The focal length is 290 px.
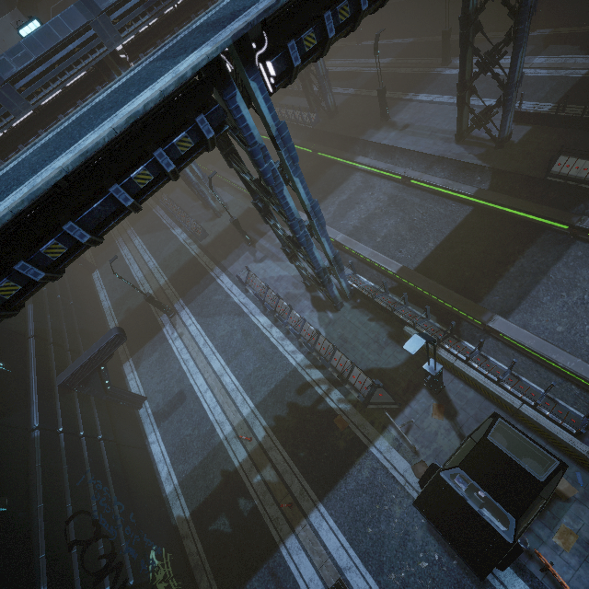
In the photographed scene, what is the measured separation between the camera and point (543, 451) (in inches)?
332

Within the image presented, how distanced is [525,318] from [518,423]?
5049 millimetres

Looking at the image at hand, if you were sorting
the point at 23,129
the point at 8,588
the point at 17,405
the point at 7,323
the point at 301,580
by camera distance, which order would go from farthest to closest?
the point at 23,129 > the point at 7,323 > the point at 17,405 > the point at 301,580 > the point at 8,588

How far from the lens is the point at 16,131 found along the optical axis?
15.7 meters

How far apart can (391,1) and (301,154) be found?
17.6 m

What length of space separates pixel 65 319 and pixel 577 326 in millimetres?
27185

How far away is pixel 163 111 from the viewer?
663cm

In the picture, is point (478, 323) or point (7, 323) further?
point (7, 323)

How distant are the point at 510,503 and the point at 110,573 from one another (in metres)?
12.2

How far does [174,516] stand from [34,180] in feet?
47.4

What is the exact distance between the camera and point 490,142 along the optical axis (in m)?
18.2

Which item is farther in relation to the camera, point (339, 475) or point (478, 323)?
point (478, 323)

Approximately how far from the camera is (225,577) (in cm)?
1143

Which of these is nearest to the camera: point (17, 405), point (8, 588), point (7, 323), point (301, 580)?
point (8, 588)

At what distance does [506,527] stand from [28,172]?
15.1 m

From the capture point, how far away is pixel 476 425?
11.0m

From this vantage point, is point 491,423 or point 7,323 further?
point 7,323

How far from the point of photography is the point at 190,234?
2586 cm

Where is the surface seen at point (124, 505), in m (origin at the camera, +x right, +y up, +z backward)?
(-6.76, -8.40, -11.72)

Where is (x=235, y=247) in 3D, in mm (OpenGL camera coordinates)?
(-4523, 3611, -22438)

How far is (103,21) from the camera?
50.3 ft

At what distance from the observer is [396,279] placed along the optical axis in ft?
54.6

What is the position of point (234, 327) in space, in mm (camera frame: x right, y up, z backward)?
(-3716, -2014, -18156)
